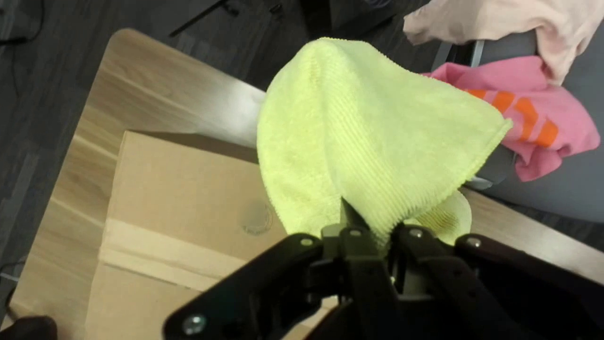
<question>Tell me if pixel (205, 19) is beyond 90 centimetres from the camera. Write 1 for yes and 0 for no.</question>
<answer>1</answer>
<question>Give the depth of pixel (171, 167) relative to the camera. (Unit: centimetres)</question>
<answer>52.4 centimetres</answer>
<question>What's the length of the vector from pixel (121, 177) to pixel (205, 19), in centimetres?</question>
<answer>121.7 centimetres</answer>
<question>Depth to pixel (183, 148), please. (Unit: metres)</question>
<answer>0.518 metres</answer>
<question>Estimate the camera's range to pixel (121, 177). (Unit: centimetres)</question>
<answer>53.6 centimetres</answer>
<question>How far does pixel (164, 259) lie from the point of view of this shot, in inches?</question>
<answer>21.1 inches</answer>
